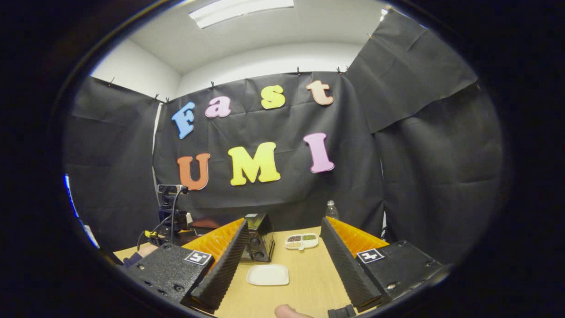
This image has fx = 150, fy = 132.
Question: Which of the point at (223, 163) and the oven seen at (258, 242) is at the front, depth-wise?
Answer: the oven seen at (258, 242)

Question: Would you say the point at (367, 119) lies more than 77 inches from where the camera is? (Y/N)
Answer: N

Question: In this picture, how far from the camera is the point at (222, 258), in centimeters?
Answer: about 7.4 centimeters

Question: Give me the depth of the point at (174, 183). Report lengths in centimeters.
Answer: about 96.3 centimeters

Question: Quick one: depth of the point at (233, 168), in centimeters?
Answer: about 99.8 centimeters

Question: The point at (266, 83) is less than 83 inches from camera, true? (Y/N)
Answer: Y

